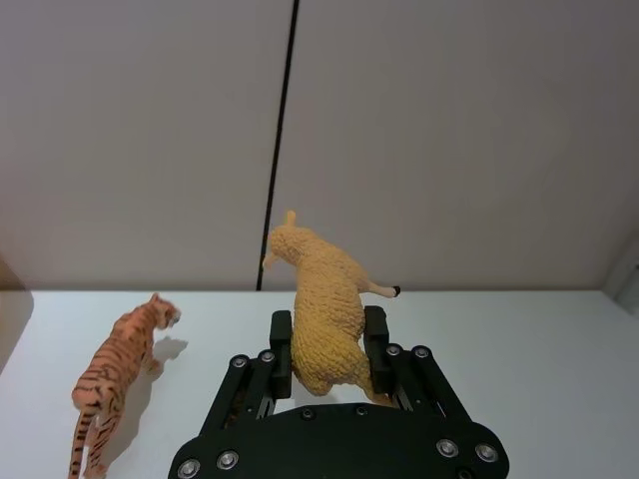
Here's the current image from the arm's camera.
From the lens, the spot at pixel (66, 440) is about 9 in away.
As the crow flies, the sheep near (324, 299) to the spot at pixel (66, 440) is 7 in.
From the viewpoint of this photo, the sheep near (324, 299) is 7 in away.
